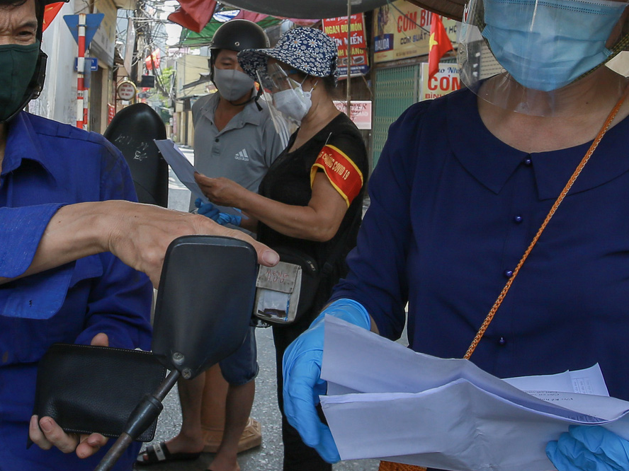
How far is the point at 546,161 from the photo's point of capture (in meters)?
1.41

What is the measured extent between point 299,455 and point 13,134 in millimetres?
1462

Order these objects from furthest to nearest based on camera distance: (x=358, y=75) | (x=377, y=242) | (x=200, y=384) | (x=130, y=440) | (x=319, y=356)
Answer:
(x=358, y=75) → (x=200, y=384) → (x=377, y=242) → (x=319, y=356) → (x=130, y=440)

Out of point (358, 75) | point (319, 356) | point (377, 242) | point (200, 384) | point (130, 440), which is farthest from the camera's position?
point (358, 75)

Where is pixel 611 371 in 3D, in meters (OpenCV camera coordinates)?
(0.45, 0.21, 1.34)

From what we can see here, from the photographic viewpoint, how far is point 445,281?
144 centimetres

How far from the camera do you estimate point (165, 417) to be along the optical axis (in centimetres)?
472

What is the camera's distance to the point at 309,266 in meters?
2.83

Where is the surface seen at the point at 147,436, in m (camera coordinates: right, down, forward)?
(-0.20, 0.24, 1.00)

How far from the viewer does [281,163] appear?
3.12 metres

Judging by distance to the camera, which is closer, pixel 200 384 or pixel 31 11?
pixel 31 11

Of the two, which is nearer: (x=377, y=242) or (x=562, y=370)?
(x=562, y=370)

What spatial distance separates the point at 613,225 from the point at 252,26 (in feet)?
10.9

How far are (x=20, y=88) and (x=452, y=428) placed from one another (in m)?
0.98

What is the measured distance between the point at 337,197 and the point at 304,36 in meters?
0.75

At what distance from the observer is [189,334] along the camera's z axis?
906 mm

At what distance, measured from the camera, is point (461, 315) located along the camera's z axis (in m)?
1.43

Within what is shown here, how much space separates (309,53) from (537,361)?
197 cm

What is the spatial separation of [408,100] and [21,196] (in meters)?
15.2

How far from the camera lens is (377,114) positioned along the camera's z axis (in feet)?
57.7

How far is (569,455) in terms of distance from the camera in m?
1.12

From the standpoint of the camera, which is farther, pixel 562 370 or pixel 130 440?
pixel 562 370

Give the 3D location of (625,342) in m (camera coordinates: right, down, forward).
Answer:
(0.47, 0.16, 1.32)
